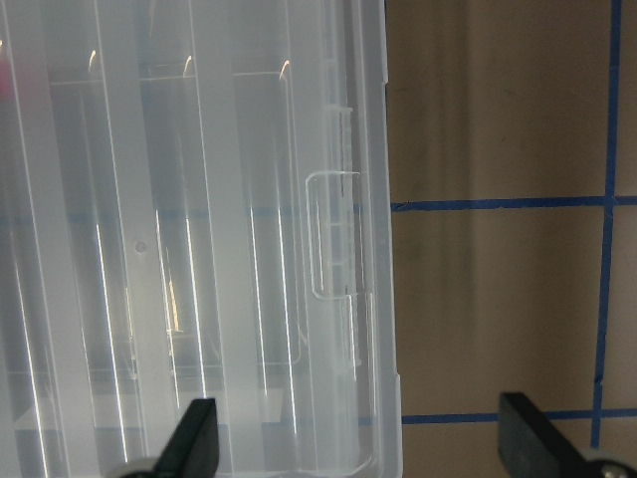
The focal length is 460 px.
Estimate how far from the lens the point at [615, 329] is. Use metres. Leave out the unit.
0.504

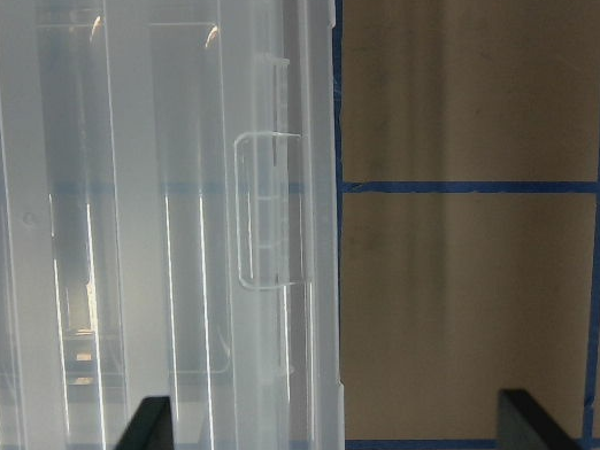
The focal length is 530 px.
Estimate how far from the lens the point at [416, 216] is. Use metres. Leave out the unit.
0.477

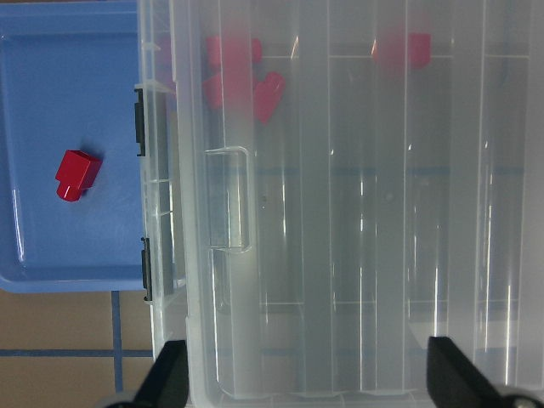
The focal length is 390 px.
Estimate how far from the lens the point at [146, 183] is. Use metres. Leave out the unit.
0.304

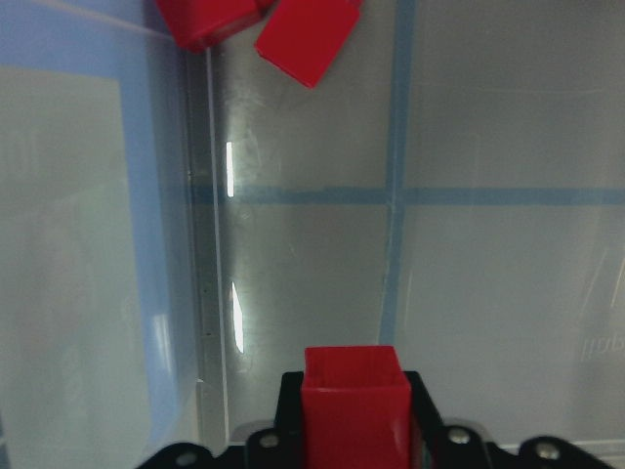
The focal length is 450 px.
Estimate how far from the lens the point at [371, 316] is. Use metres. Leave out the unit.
0.282

